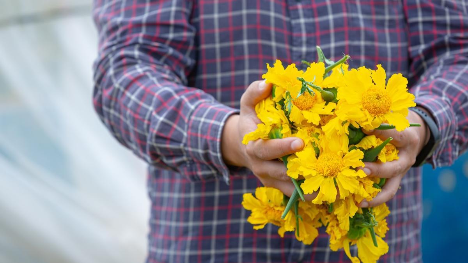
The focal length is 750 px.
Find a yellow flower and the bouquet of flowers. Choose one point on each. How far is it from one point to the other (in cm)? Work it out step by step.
Yellow flower: pixel (375, 98), depth ≈ 77.6 cm
Bouquet of flowers: pixel (330, 151), depth ≈ 78.5 cm
Offset in the image plane ≈ 7.1 cm
Depth offset = 78.5 - 77.6 = 0.9 cm
Total distance = √(offset in the image plane² + depth offset²) = √(7.1² + 0.9²) = 7.2 cm
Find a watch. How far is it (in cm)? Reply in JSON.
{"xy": [432, 137], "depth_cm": 94.4}
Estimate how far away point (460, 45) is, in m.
1.097
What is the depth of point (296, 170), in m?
0.789
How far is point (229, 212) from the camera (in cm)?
106.8
